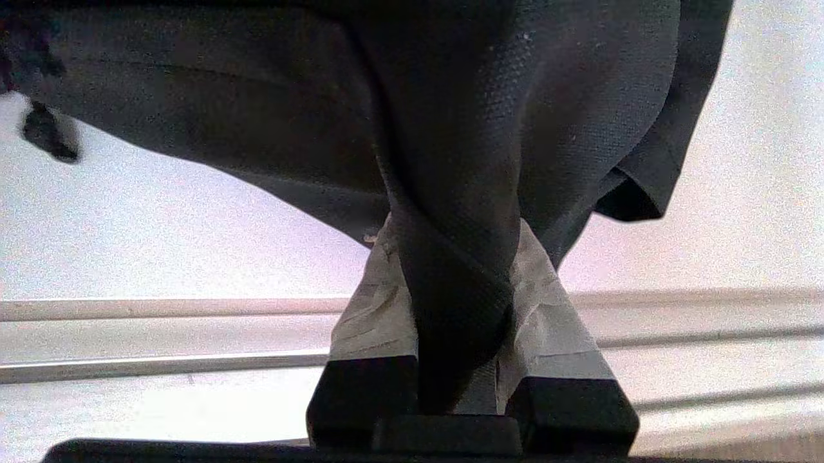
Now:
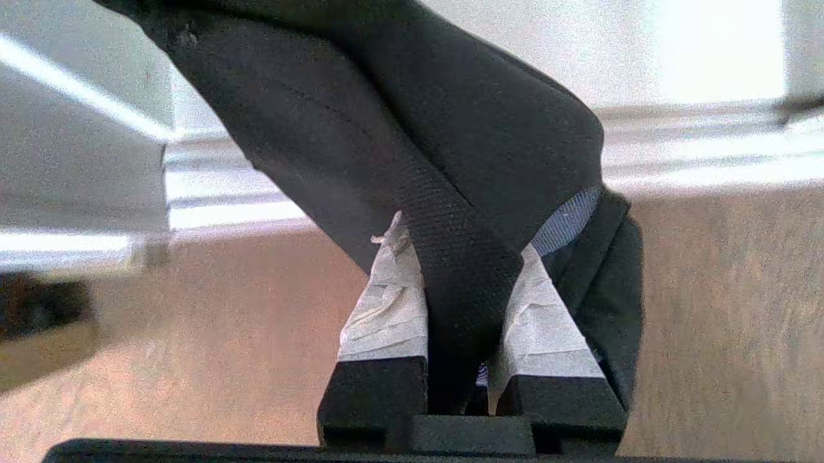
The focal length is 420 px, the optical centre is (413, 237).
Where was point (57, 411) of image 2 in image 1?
out of view
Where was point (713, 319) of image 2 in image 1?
out of view
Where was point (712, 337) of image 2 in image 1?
out of view
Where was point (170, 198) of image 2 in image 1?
out of view
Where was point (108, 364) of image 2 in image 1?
out of view
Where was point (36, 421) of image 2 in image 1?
out of view
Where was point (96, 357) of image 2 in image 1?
out of view
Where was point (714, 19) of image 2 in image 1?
out of view
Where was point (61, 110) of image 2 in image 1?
out of view
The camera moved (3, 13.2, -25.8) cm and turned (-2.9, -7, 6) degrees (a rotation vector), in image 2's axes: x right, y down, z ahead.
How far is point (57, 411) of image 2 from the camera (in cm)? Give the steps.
In image 1: out of view, so can't triangulate
Depth by eye ≈ 46.3 cm
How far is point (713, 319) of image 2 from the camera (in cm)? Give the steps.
In image 1: out of view, so can't triangulate
Depth by eye ≈ 58.2 cm
